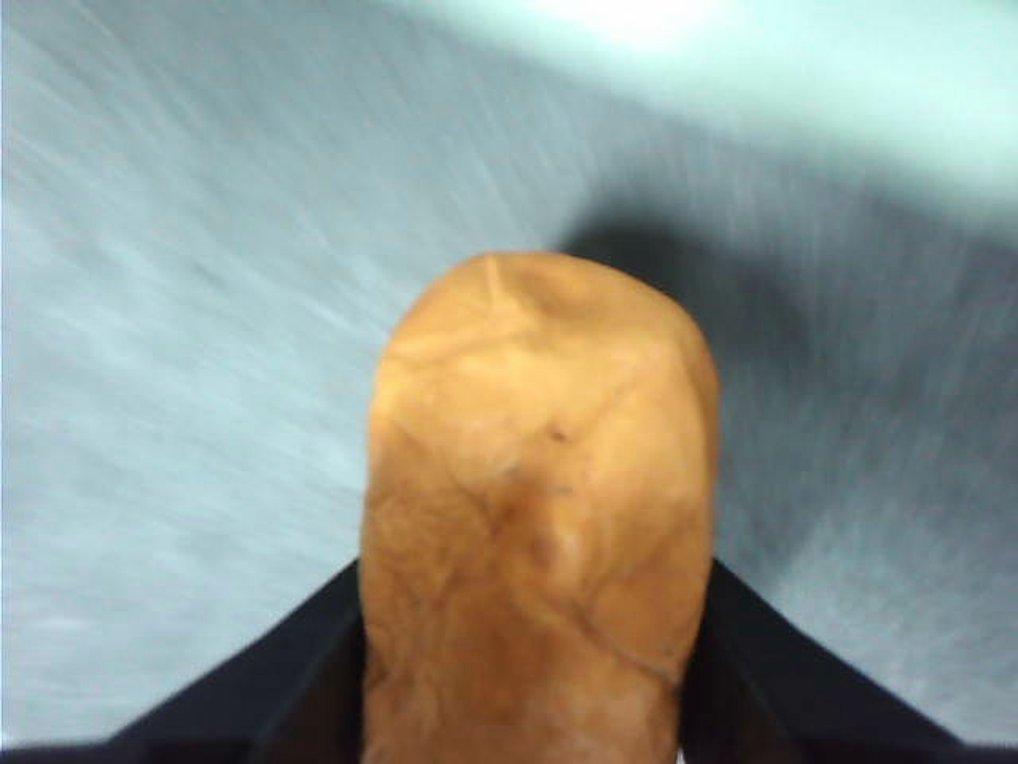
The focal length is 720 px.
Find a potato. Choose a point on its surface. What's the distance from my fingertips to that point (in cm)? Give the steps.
Where the fingertips would meet: at (527, 551), depth ≈ 12.3 cm
Potato: at (541, 508), depth ≈ 7.7 cm
Ahead = object depth - fingertip depth = 7.7 - 12.3 = -4.6 cm
Right of the fingertips ≈ 0.1 cm
Down from the fingertips ≈ -1.6 cm
Straight-line distance = √(ahead² + right² + down²) = √((-4.6)² + 0.1² + (-1.6)²) = 4.9 cm
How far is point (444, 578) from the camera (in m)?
0.078
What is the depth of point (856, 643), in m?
0.150
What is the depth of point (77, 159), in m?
0.186
